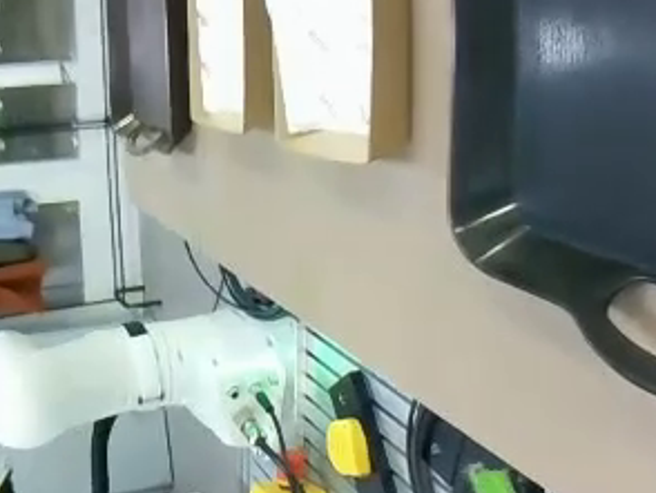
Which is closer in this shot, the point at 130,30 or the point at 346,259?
the point at 346,259

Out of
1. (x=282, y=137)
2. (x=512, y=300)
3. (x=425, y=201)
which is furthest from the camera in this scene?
(x=282, y=137)

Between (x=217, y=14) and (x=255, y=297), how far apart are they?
1.439ft

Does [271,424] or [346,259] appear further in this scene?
[271,424]

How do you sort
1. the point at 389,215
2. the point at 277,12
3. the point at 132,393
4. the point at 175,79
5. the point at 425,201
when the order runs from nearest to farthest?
the point at 425,201 < the point at 389,215 < the point at 277,12 < the point at 175,79 < the point at 132,393

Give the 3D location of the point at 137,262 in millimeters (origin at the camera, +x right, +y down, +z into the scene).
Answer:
(-1080, 87, 4513)

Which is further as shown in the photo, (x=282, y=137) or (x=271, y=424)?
(x=271, y=424)

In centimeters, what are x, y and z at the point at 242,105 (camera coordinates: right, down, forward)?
(-7.0, -11.8, 66.7)

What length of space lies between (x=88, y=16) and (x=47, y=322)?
1.733 m

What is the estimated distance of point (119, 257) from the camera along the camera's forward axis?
14.628 ft

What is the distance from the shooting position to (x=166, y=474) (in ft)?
14.939

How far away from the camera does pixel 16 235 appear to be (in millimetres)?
4195

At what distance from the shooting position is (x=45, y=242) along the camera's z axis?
4271 mm

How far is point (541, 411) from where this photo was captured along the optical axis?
0.382 metres

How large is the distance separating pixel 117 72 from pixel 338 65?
0.634 m

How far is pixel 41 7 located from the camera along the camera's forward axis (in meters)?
4.089

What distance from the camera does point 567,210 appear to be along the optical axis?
35.2 cm

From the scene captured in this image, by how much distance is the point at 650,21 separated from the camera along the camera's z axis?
0.963ft

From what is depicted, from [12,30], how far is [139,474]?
2623 mm

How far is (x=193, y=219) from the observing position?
85.1 centimetres

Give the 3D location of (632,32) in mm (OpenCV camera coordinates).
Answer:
(124, -85, 303)

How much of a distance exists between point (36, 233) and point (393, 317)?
13.401 feet

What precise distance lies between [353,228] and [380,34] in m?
0.141
